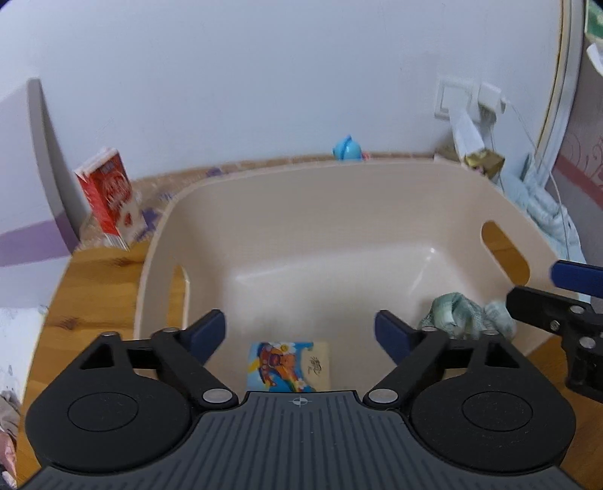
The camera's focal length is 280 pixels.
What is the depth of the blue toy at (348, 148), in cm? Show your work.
Actual span ≈ 4.5 cm
Opposite edges: (332, 148), (360, 148)
Span in the image = 360 − 332 = 28 px
Depth = focal length × actual span ÷ span in the image = 280 × 4.5 ÷ 28 = 45.0 cm
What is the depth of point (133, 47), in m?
0.319
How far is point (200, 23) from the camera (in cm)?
32.2
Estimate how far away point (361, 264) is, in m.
0.311
